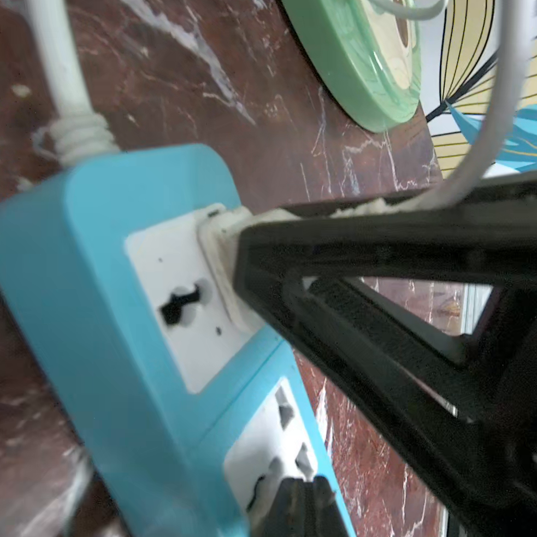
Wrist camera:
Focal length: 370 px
For alignment with the light blue power strip, is a rightward move of the end effector required? Return a boolean. false
How far up or down in the gripper frame must the TCP shift to be aligned with the light blue power strip? up: 3.0 cm
